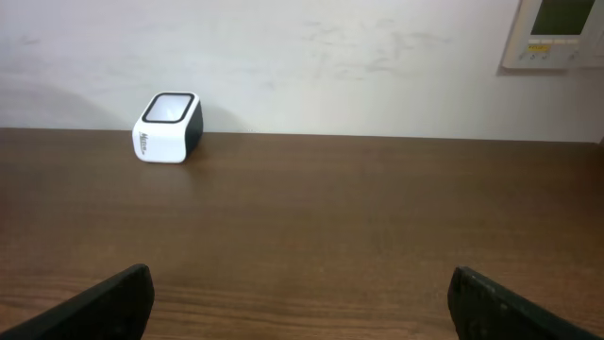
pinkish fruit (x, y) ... pinkish fruit not visible
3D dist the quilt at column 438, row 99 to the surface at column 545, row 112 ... quilt not found
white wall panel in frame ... yes
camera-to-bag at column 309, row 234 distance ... not visible
